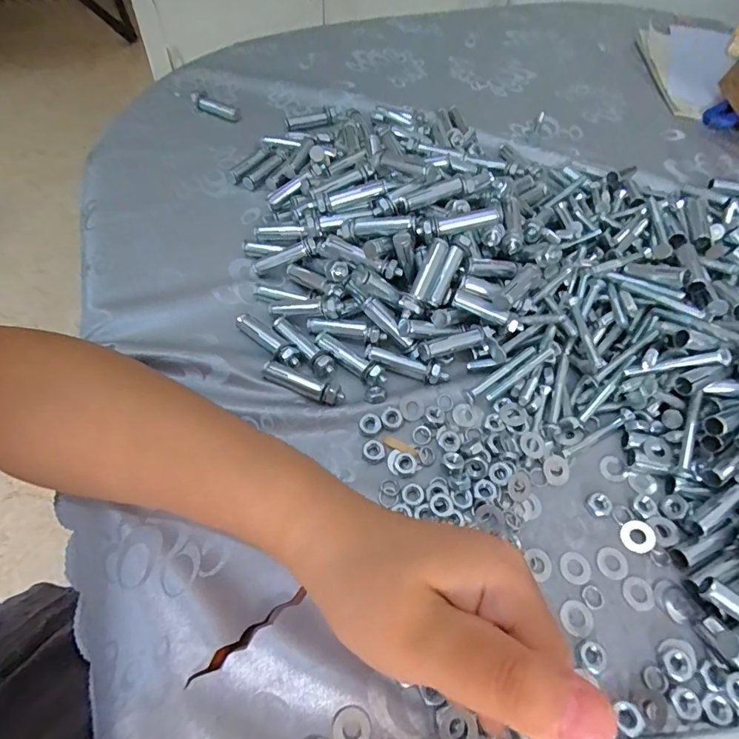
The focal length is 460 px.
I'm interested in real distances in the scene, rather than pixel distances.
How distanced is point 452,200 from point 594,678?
0.931ft

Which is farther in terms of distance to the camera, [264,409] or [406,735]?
[264,409]

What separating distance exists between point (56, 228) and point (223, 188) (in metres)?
1.189

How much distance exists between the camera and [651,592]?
0.245 metres

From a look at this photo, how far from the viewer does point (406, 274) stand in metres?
0.318

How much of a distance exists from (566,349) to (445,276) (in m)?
0.096

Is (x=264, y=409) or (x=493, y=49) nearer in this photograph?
(x=264, y=409)

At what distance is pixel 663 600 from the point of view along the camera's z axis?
0.803 ft

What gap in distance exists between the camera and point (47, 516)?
3.172 feet

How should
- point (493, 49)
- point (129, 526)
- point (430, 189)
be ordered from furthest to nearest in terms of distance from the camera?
point (493, 49), point (430, 189), point (129, 526)

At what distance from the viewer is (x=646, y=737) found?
0.204 metres

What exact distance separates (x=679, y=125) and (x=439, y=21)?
1.083ft

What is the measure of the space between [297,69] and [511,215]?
0.330 metres

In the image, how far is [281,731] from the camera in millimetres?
204

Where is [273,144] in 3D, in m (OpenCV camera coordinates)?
(-0.088, -0.206, 0.426)

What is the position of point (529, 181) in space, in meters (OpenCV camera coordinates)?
(0.137, -0.162, 0.398)

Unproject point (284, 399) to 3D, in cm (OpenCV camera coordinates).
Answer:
(-5.3, 1.9, 29.1)

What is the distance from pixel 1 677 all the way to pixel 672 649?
0.429 meters

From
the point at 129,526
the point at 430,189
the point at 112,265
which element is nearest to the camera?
the point at 129,526

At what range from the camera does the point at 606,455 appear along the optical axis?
28.6cm

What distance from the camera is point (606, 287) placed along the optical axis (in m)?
0.320

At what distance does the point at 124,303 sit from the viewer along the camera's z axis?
1.079 ft

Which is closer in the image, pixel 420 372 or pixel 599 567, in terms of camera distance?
pixel 599 567
